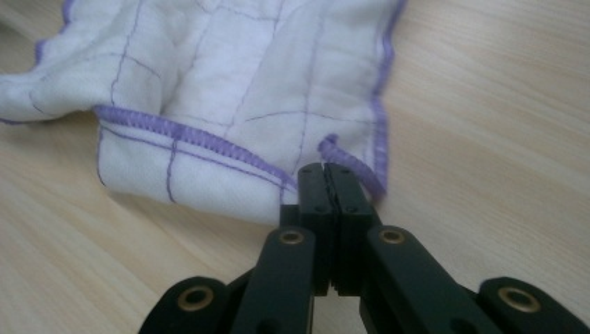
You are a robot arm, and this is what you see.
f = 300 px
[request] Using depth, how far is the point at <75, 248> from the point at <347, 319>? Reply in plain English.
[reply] The real-world distance between the point at <75, 248> and the point at <347, 319> is approximately 12.1 cm.
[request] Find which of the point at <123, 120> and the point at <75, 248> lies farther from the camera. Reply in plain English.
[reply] Comparing the point at <123, 120> with the point at <75, 248>, the object at greater depth is the point at <75, 248>.
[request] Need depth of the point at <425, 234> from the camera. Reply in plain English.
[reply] The estimated depth of the point at <425, 234> from the camera is 12.6 cm.
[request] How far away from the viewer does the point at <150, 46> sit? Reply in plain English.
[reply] Relative to the camera, the point at <150, 46> sits at a depth of 16.6 cm.
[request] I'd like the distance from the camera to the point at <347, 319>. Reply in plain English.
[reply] The distance between the lens and the point at <347, 319> is 11.1 cm.
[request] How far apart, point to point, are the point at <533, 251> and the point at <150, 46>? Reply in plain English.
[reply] distance from the point at <533, 251> to the point at <150, 46> is roughly 20.6 cm
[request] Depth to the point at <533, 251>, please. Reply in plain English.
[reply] From the viewpoint of this photo, the point at <533, 251> is 11.9 cm away.
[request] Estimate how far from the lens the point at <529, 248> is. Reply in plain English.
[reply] The point at <529, 248> lies at roughly 12.0 cm from the camera.
